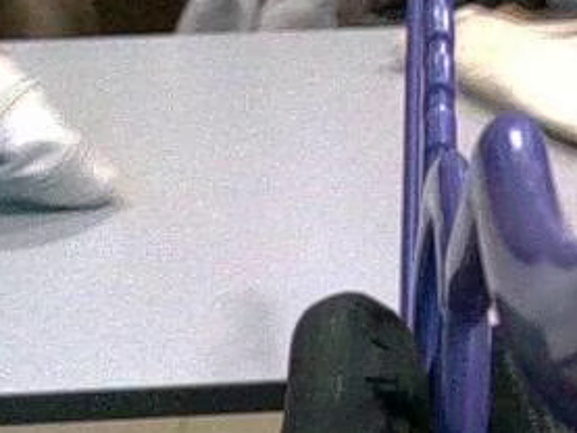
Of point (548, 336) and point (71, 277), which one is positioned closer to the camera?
point (548, 336)

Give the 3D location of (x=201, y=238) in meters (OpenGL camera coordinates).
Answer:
(-0.047, -0.013, -0.473)

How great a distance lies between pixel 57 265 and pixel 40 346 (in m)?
0.080

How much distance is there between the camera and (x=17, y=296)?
425 mm

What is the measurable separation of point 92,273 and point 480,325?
0.391m

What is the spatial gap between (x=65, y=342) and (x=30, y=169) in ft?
0.484

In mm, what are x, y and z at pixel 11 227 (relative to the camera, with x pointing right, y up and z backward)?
(-158, -8, -502)

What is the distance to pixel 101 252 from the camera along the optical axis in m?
0.465

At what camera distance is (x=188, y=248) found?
0.460 meters

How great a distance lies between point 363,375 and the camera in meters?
0.071

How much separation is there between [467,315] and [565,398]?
0.015 metres

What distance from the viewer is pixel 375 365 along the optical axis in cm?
7.3

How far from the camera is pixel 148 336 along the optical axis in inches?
15.04

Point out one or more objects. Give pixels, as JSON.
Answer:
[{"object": "hanger", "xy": [430, 107]}]

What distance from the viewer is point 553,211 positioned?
61 mm

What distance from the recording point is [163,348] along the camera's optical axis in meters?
0.371
